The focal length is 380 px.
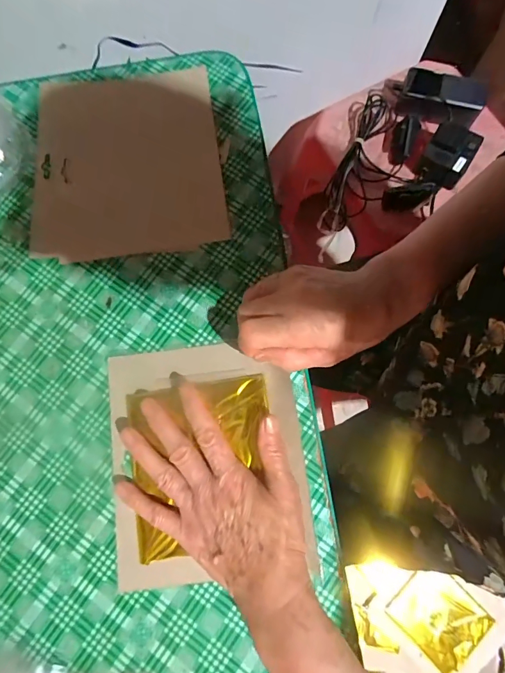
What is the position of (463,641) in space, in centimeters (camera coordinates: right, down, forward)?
(33.9, 48.9, 61.1)

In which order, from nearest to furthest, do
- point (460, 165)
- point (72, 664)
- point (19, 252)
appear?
point (72, 664)
point (19, 252)
point (460, 165)

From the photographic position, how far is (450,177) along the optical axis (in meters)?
0.603

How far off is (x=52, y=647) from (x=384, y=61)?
1.006 meters

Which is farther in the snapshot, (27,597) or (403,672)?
(403,672)

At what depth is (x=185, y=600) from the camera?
30.9cm

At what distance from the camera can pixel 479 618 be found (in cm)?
61.8

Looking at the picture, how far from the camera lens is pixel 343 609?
11.88 inches

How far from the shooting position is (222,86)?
1.296 feet

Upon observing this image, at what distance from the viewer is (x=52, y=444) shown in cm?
33.5

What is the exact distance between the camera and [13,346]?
0.351 metres

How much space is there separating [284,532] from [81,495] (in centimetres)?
17.8

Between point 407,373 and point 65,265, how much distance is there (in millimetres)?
338

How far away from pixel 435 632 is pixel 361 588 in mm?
122

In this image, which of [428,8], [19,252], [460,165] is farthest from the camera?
[428,8]

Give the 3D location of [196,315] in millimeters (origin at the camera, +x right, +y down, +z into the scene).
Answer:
(-52, -20, 353)

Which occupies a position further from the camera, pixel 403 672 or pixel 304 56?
pixel 304 56

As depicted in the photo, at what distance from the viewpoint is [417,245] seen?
321 mm

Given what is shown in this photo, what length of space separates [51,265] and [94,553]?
26.0cm

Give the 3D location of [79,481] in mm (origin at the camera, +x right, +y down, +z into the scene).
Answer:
(-150, 125, 329)

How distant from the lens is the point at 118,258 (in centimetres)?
36.3

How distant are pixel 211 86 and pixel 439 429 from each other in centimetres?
39.5

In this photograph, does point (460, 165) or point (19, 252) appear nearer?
point (19, 252)
